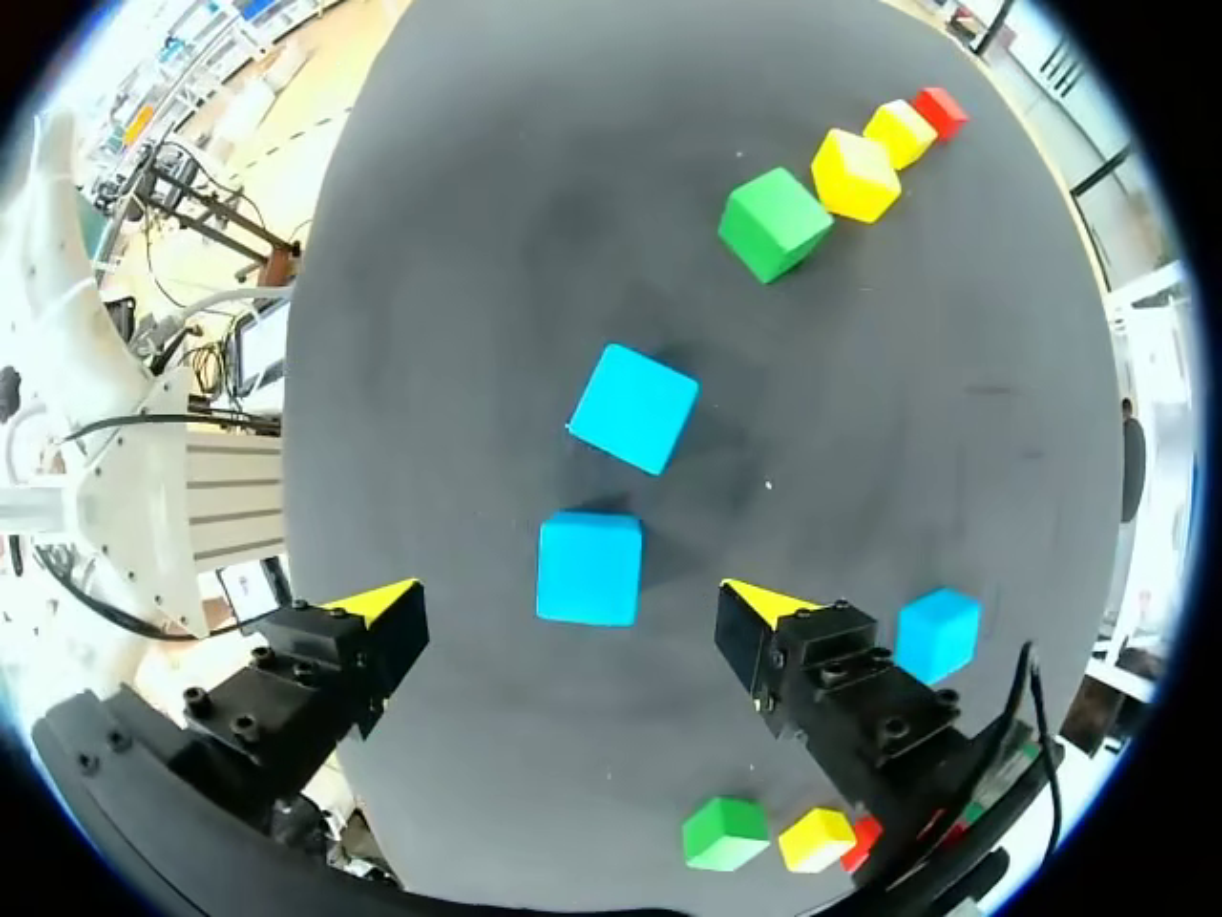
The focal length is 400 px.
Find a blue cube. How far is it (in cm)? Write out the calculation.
Position in the image: (589, 566)
Edge pixels: (539, 566), (640, 571)
Size in pixels = sqrt((640 - 539)^2 + (571 - 566)^2) = 101 px
Real size: about 3.0 cm
Depth = focal length * real size / size in pixels = 400 * 3.0 / 101 = 11.9 cm
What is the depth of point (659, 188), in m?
0.148
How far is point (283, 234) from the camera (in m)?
1.095
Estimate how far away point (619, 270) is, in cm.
14.8
